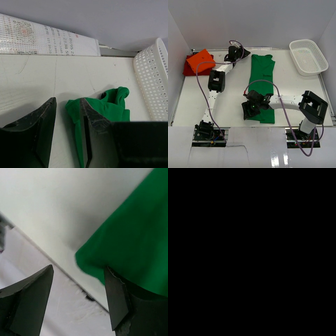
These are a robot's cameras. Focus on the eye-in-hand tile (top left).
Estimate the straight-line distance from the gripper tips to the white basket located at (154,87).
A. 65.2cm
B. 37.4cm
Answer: B
